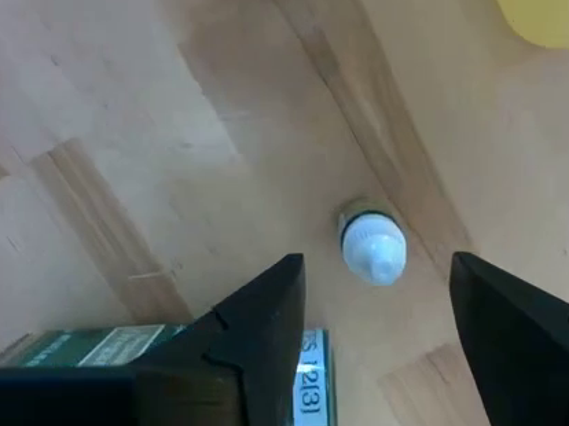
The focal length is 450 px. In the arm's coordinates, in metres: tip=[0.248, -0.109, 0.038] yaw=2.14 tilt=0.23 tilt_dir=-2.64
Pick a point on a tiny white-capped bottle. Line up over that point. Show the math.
Tiny white-capped bottle: pixel (371, 248)
Where the gripper would land: (385, 272)
Error right in the image ≈ -0.003 m
Error up in the image ≈ 0.006 m
Image right, in the arm's axes = (cos(yaw), sin(yaw)) = (cos(2.14), sin(2.14)) = (-0.539, 0.842)
Image up, in the arm's axes = (-sin(yaw), cos(yaw)) = (-0.842, -0.539)
Move = error right · image right + error up · image up = -0.003 · (-0.539, 0.842) + 0.006 · (-0.842, -0.539) = (-0.003, -0.006) m
Target = tip + move = (0.248, -0.109) + (-0.003, -0.006) = (0.245, -0.115) m
Distance to move = √((-0.003)² + (-0.006)²) = 0.007 m
Lined up already (within 0.02 m)? 0.007 < 0.02, so yes
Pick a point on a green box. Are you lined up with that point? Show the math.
Green box: pixel (116, 348)
Where the gripper would land: (385, 272)
Error right in the image ≈ -0.082 m
Error up in the image ≈ -0.031 m
Image right, in the arm's axes = (cos(yaw), sin(yaw)) = (cos(2.14), sin(2.14)) = (-0.539, 0.842)
Image up, in the arm's axes = (-sin(yaw), cos(yaw)) = (-0.842, -0.539)
Move = error right · image right + error up · image up = -0.082 · (-0.539, 0.842) + (-0.031) · (-0.842, -0.539) = (0.070, -0.052) m
Target = tip + move = (0.248, -0.109) + (0.070, -0.052) = (0.318, -0.161) m
Distance to move = √(0.070² + (-0.052)²) = 0.087 m
Lined up (within 0.02 m)? 0.087 ≥ 0.02, so no
